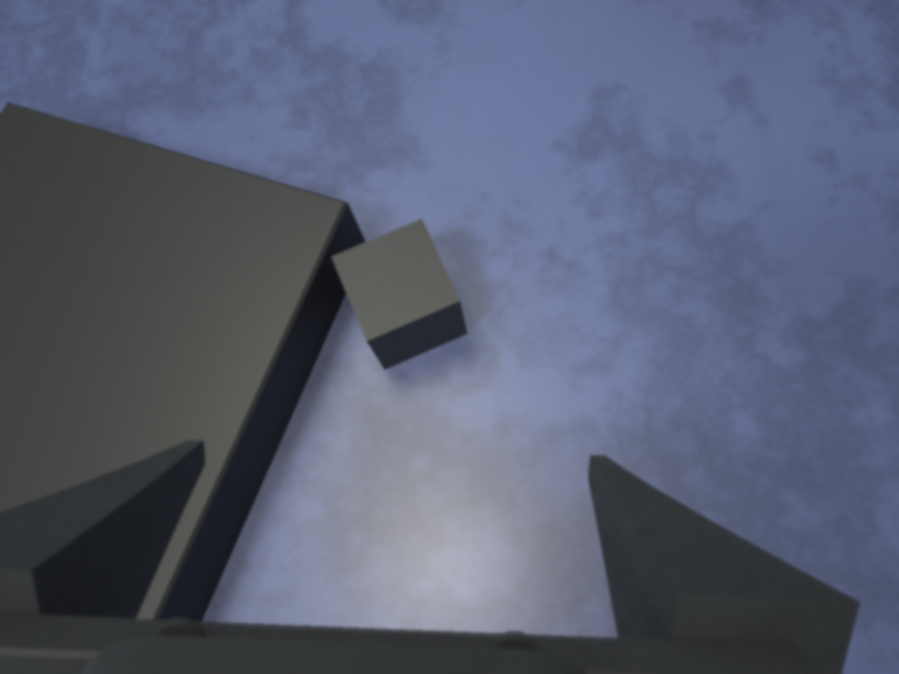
- jaw alignment to the box at (155, 325): 0.06 meters to the left and 0.01 meters up
- hand lateral shift for the spot at pixel (80, 81): 0.11 meters to the left
- the spot at pixel (793, 458) lateral displacement from the jaws: 0.09 meters to the right
- fingertip offset to the spot at pixel (540, 31): 0.03 meters to the right, 0.08 meters up and 0.12 meters forward
- fingers to the cube at (401, 293) forward along the approach axis: 0.05 meters
- the box at (155, 325) range from camera: 0.18 meters
